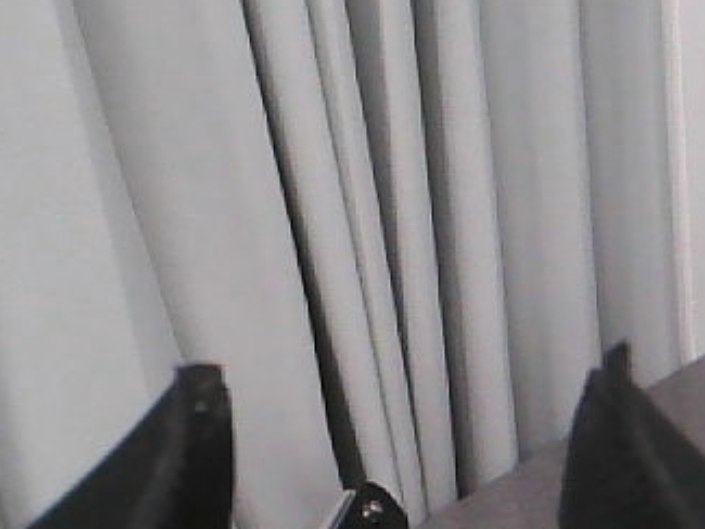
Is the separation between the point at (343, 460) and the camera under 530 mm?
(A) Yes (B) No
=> (B) No
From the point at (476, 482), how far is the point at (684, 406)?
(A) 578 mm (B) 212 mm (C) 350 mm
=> (B) 212 mm
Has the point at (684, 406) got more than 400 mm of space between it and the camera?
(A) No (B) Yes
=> (B) Yes
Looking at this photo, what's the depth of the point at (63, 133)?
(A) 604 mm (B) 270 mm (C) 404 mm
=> (A) 604 mm
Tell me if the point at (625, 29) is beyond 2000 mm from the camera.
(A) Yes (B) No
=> (B) No
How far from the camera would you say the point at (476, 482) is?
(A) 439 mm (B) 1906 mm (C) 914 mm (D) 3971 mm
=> (C) 914 mm
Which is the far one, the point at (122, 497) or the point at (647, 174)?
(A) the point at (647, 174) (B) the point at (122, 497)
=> (A) the point at (647, 174)
